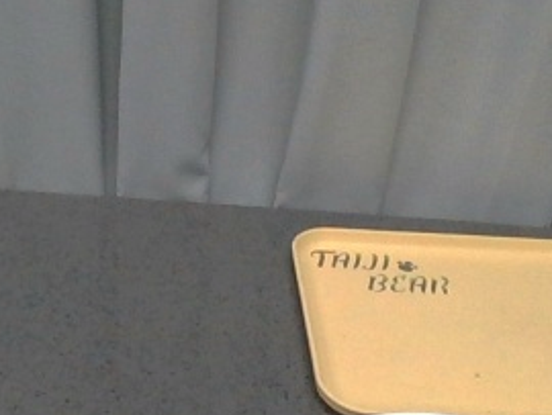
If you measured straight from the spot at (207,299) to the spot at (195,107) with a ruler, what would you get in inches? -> distance from the spot at (207,299) to the spot at (195,107) is roughly 6.9 in
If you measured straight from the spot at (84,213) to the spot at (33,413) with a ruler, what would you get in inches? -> distance from the spot at (84,213) to the spot at (33,413) is roughly 10.3 in
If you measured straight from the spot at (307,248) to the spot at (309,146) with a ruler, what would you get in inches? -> distance from the spot at (307,248) to the spot at (309,146) is roughly 3.6 in
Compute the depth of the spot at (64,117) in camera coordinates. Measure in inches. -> From where the picture was taken, the spot at (64,117) is about 27.5 in away.
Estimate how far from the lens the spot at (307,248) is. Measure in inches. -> From the lens, the spot at (307,248) is about 27.2 in away.
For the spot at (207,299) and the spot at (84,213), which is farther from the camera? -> Looking at the spot at (207,299) and the spot at (84,213), the one further back is the spot at (84,213).
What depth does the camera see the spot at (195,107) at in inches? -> The depth at the spot at (195,107) is 27.5 in.
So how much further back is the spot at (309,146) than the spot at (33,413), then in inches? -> Along the optical axis, the spot at (309,146) is offset behind the spot at (33,413) by 9.4 in.
